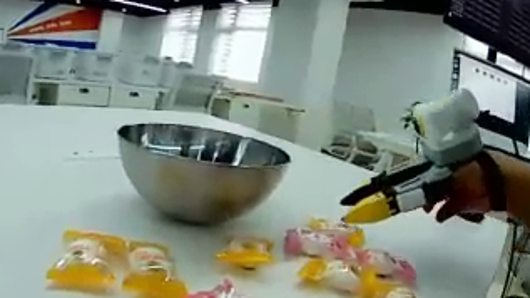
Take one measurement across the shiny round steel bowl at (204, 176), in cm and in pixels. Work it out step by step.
True span ≈ 15.4 cm
Edges: (122, 162), (272, 187)
Apparent span = √((272 - 122)² + (187 - 162)²) = 152 px
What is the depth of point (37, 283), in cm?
22.5
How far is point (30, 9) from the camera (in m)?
5.957
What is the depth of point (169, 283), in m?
0.253
